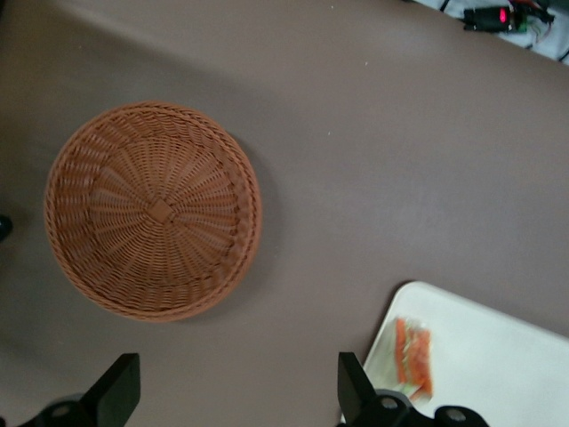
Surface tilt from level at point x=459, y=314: 0 degrees
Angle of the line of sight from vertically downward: 3 degrees
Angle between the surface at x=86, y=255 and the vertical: 37 degrees
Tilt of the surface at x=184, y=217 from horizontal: 3 degrees
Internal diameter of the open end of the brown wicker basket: 27.2 cm
